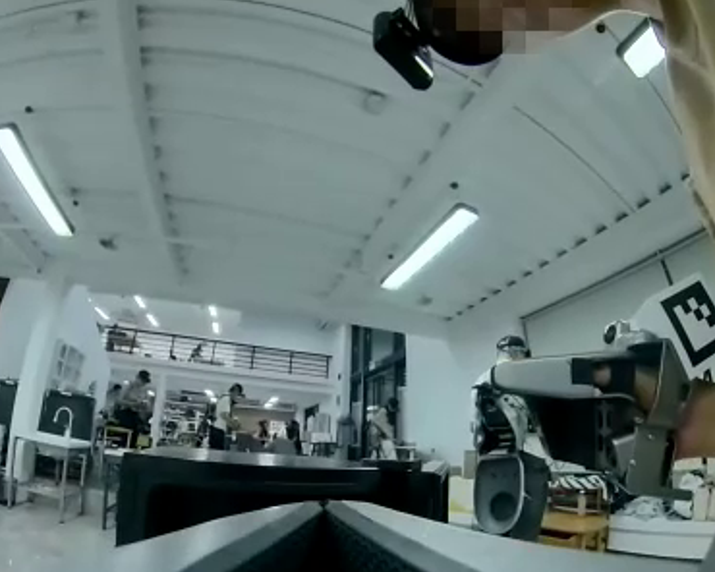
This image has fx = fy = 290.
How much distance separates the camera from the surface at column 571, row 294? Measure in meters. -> About 2.753 m
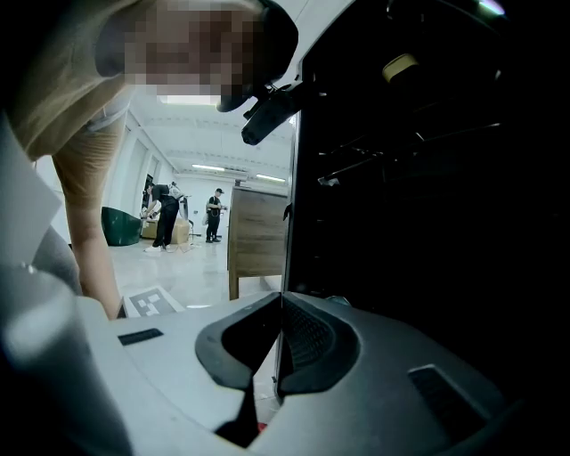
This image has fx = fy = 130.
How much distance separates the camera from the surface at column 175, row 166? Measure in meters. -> About 4.570 m
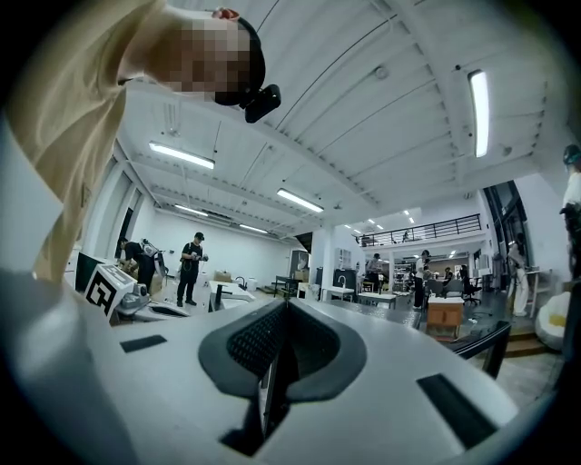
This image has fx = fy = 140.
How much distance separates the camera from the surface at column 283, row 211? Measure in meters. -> About 3.833 m
